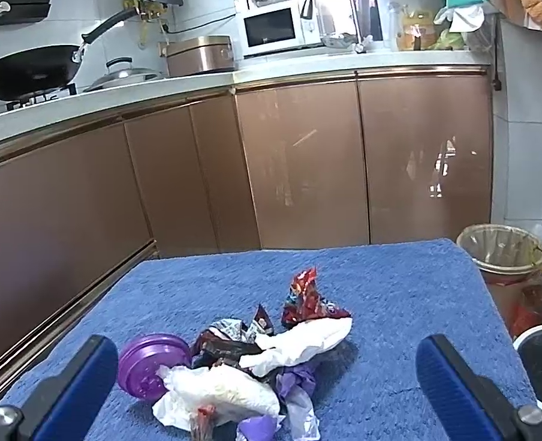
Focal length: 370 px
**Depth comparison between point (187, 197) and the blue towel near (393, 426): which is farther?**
point (187, 197)

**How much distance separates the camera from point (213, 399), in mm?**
278 millimetres

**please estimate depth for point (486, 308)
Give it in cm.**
38.9 centimetres

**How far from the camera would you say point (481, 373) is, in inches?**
11.9 inches

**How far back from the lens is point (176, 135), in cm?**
97.1 centimetres

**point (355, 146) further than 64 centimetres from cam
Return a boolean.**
true

